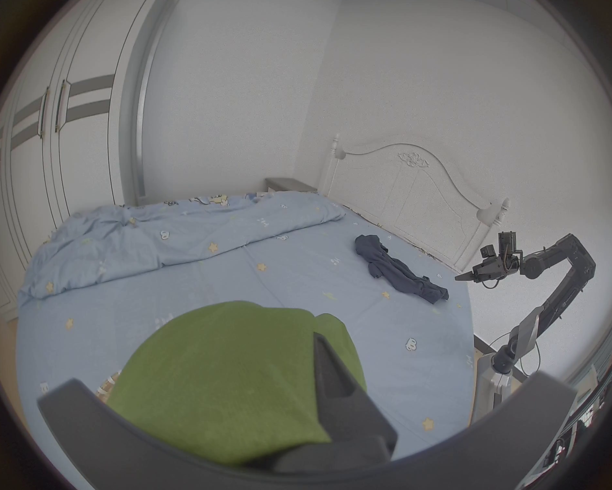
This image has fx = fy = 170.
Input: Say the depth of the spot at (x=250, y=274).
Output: Somewhere near 0.509 meters.
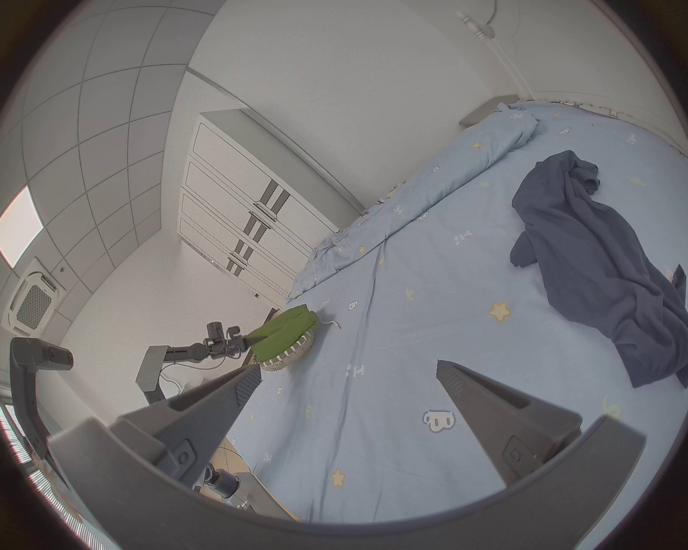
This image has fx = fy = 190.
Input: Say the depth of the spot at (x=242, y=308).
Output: Somewhere near 3.232 meters.
